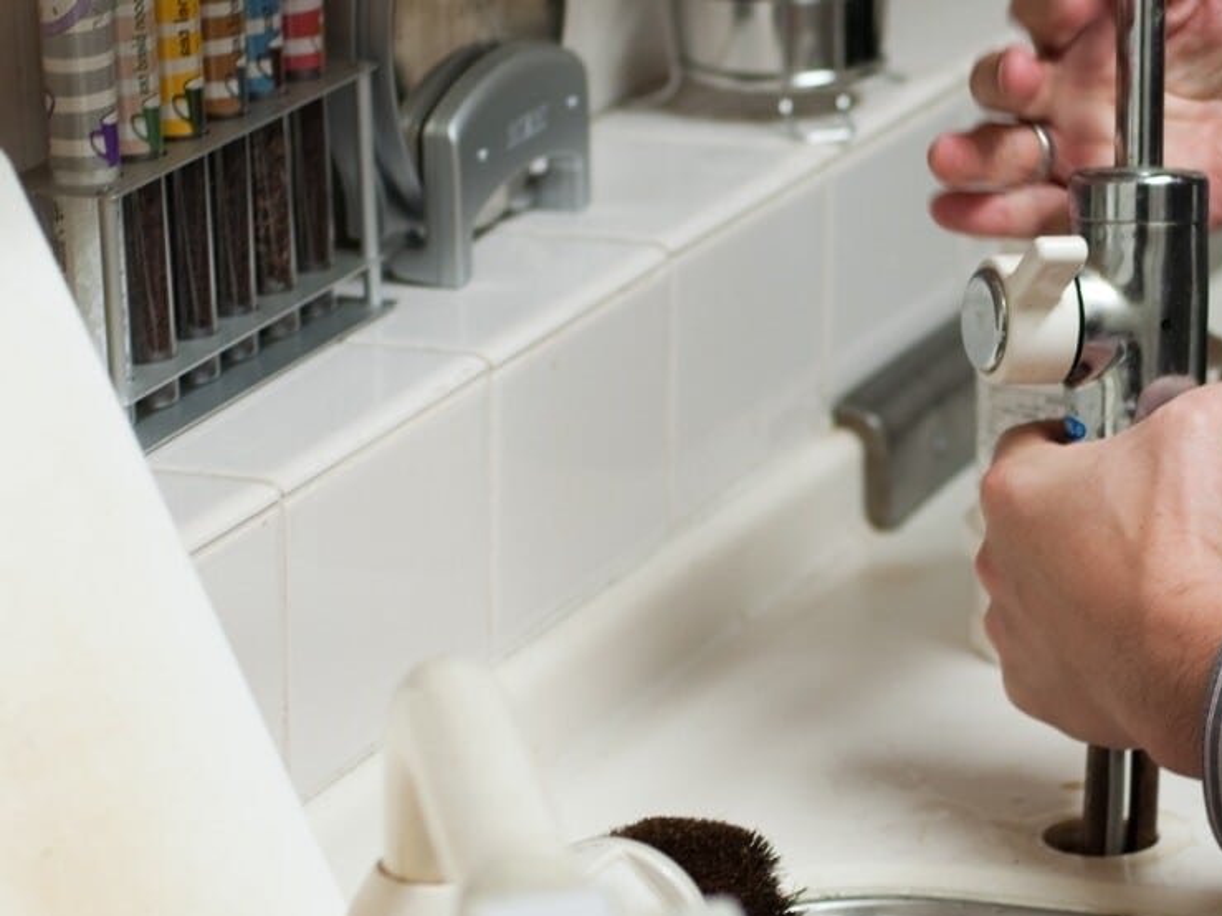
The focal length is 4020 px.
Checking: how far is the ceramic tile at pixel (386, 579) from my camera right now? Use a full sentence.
From the viewpoint of this photo, the ceramic tile at pixel (386, 579) is 1.42 m away.
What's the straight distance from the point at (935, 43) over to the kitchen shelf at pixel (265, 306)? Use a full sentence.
The distance from the point at (935, 43) to the kitchen shelf at pixel (265, 306) is 0.54 m.
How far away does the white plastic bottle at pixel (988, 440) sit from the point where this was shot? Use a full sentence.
The white plastic bottle at pixel (988, 440) sits 1.63 m from the camera.
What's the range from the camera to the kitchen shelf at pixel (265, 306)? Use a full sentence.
Along the camera's viewing axis, the kitchen shelf at pixel (265, 306) is 1.45 m out.
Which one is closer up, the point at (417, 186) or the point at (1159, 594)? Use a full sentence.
Of the point at (417, 186) and the point at (1159, 594), the lower depth value goes to the point at (1159, 594).
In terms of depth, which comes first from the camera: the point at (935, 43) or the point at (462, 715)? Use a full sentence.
Of the point at (935, 43) and the point at (462, 715), the one in front from the camera's view is the point at (462, 715).
